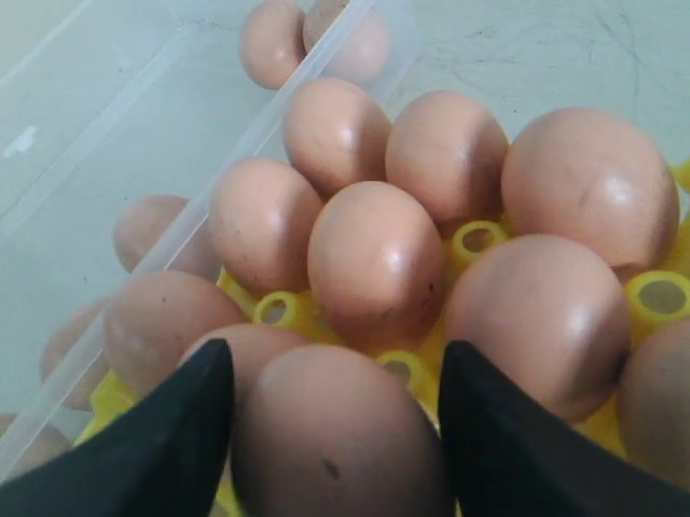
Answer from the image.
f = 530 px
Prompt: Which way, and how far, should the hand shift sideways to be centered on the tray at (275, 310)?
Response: About 2 cm left.

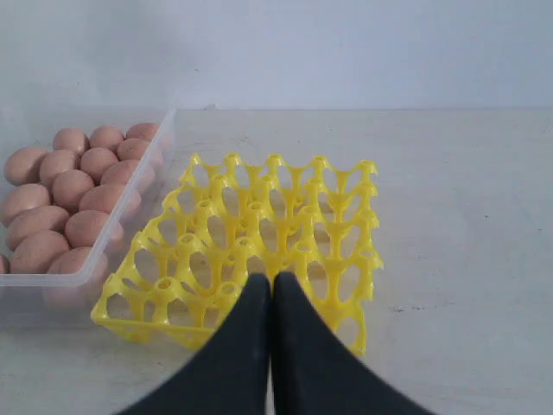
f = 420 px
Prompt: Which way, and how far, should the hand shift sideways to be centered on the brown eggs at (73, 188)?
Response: About 20 cm left.

